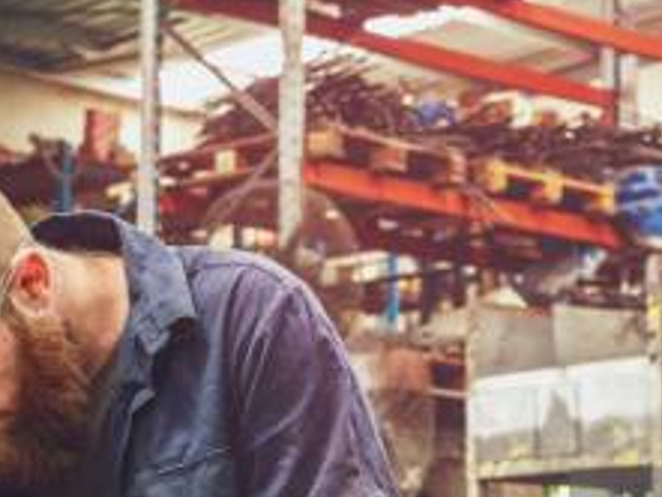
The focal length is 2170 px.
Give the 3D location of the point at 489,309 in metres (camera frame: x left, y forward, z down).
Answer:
(-0.72, 9.82, 0.28)

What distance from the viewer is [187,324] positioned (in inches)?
106

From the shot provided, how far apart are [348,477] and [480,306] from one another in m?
7.26

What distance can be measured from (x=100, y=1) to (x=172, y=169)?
21.8ft

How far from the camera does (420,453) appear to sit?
10386mm

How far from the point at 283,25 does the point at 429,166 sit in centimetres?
204

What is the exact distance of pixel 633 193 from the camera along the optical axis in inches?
494

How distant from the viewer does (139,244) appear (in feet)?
9.16

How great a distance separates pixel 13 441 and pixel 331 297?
6.99 meters

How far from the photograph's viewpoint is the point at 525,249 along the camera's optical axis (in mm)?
13318

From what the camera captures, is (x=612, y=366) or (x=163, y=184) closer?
(x=612, y=366)

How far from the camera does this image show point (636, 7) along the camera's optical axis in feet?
56.8

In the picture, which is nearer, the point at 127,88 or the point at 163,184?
the point at 163,184

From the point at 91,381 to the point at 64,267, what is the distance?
0.14 metres

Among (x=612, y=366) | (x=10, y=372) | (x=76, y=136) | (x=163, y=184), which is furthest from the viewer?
(x=76, y=136)

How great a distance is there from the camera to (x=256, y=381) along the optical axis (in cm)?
267

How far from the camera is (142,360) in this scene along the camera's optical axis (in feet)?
8.71

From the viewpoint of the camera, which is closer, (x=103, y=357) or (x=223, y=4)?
(x=103, y=357)

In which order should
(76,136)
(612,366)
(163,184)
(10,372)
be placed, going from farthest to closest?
(76,136)
(163,184)
(612,366)
(10,372)

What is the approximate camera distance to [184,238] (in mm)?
11973

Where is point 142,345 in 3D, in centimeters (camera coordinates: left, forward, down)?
(23, 266, 12)

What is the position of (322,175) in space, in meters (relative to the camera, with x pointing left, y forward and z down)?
(0.04, 10.90, -0.37)

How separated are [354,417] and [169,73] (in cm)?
1692
